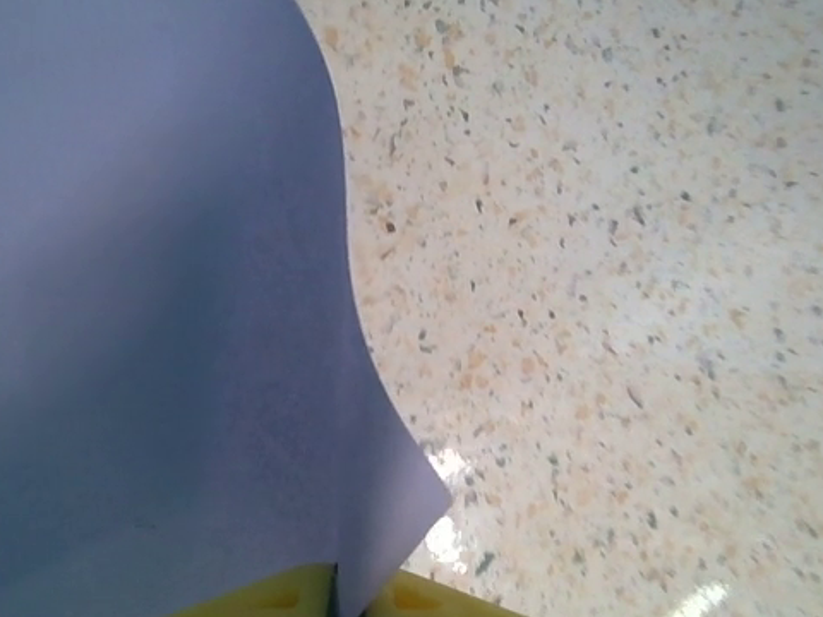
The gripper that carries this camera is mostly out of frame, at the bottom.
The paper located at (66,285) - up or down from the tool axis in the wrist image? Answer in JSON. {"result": "up"}
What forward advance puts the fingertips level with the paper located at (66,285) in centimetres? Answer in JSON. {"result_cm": 2.9}
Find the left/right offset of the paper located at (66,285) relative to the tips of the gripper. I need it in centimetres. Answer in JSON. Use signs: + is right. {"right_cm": -4.4}
